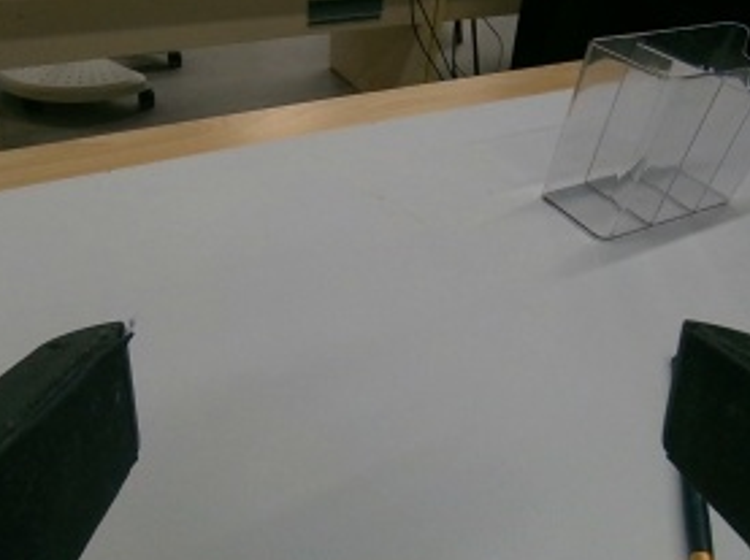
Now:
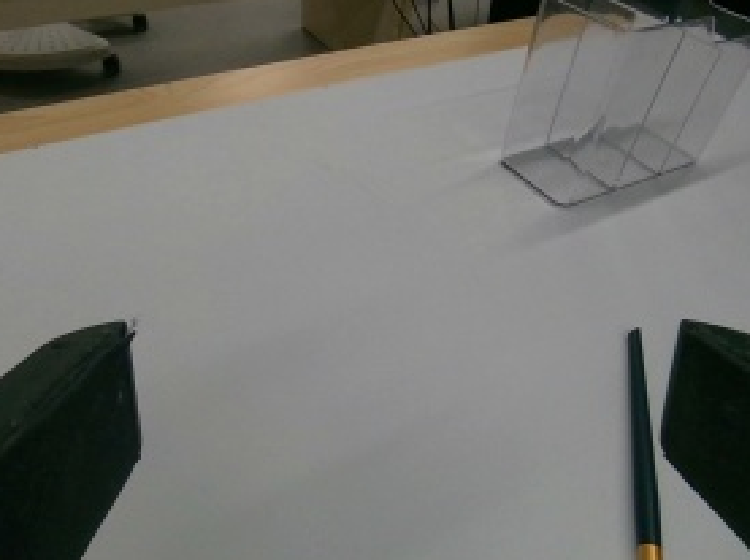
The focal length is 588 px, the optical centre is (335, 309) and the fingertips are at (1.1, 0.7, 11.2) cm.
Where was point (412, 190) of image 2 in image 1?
[460, 221]
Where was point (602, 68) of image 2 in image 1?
[642, 113]
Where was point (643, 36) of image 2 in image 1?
[683, 83]
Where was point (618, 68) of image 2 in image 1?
[659, 113]
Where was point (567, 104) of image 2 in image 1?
[606, 145]
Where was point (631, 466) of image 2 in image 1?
[679, 482]
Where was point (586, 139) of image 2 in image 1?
[626, 177]
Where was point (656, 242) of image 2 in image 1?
[693, 275]
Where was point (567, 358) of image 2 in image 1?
[609, 381]
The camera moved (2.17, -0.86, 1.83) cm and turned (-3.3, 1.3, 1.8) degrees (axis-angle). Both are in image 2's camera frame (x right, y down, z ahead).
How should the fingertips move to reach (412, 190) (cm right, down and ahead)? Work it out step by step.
Match in image 1: (460, 221)
Lens distortion: small
Without the rotation = (460, 221) rotated by (3.3, -1.3, -1.8) degrees = (444, 183)
Parallax in x = 444 - 412 = 32 px
Pixels from centre = 444 - 335 = 109 px
Depth = (focal length · move right - pixels from centre · move ahead) / parallax = (588 · 2.17 - 109 · 1.83) / 32 = (1275.96 - 199.47) / 32 = 1076.49 / 32 = 33.6 cm
Right of the camera = (x - centre x) · depth / focal length = (412 - 335) · 33.6 / 588 = 4.4 cm
Down from the camera = (y - centre y) · depth / focal length = (190 - 309) · 33.6 / 588 = -6.8 cm
Offset = (right, down, depth) - fingertips = (4.4, -6.8, 33.6) - (1.1, 0.7, 11.2) = (3.3, -7.5, 22.4) cm
Would closing now pinch that exact spot? no
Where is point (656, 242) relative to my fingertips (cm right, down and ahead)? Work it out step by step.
Match in image 1: (693, 275)
Lens distortion: small, but the parallax is too slight for a reliable depth
Depth by eye ≈ 31.7 cm
Right of the camera = (x - centre x) · depth / focal length = (656 - 335) · 31.7 / 588 = 17.3 cm
Down from the camera = (y - centre y) · depth / focal length = (242 - 309) · 31.7 / 588 = -3.6 cm
Offset = (right, down, depth) - fingertips = (17.3, -3.6, 31.7) - (1.1, 0.7, 11.2) = (16.2, -4.3, 20.5) cm
Would closing now pinch that exact spot? no
